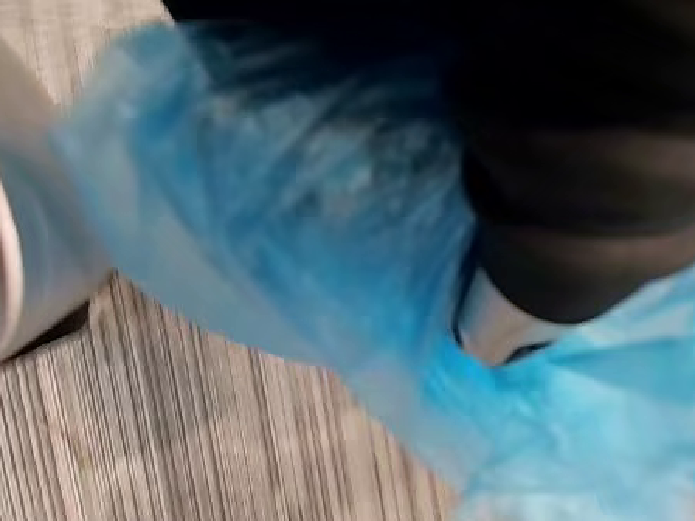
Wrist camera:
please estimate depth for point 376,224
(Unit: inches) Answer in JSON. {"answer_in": 3.7}
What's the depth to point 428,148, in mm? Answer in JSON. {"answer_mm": 89}
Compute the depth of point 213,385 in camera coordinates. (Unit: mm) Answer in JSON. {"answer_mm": 562}
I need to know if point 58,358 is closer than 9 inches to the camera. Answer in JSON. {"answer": false}
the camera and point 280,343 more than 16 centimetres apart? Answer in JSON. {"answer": false}
